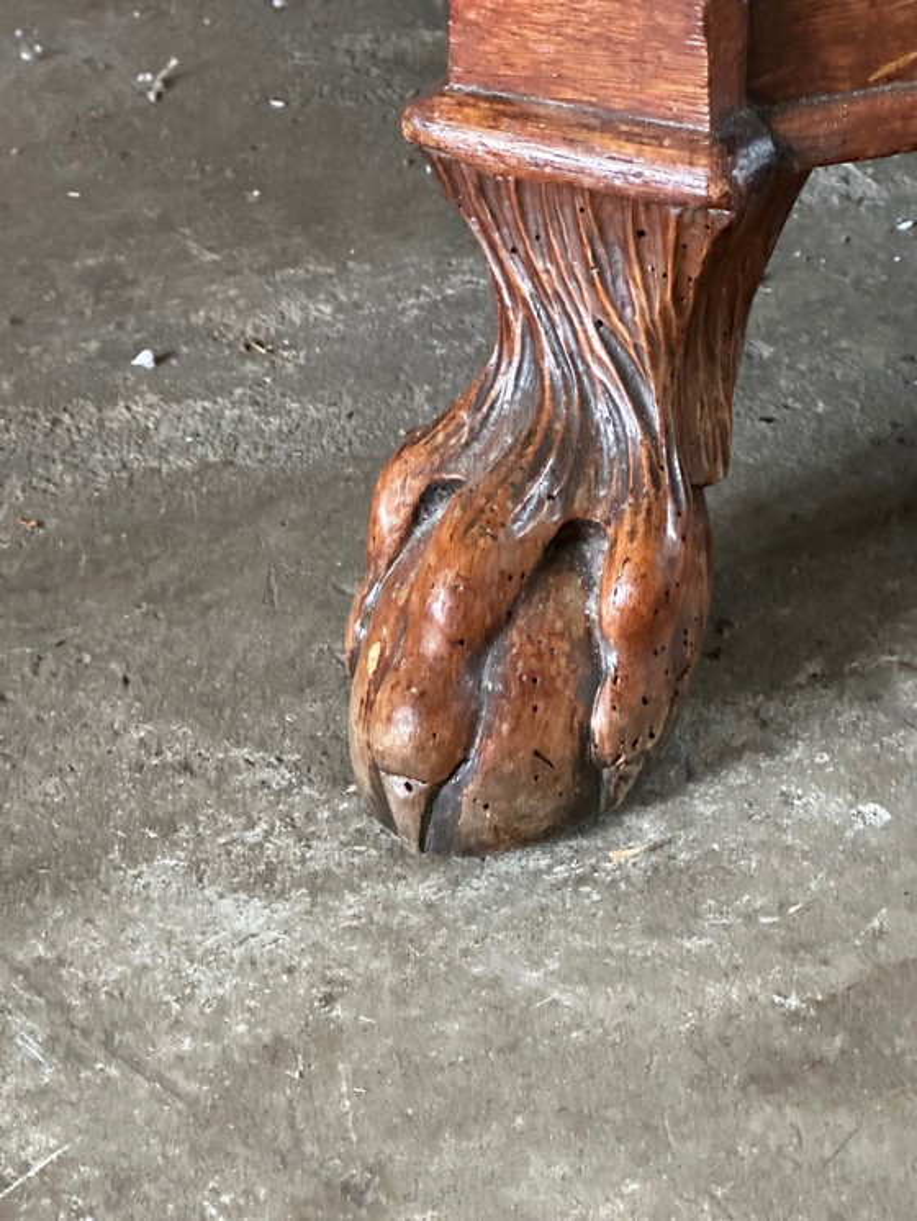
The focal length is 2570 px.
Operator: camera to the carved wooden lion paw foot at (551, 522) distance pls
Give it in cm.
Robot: roughly 57.1cm
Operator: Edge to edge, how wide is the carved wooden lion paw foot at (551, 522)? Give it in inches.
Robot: roughly 2.9in
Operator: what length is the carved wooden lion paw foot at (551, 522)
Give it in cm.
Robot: roughly 15.0cm
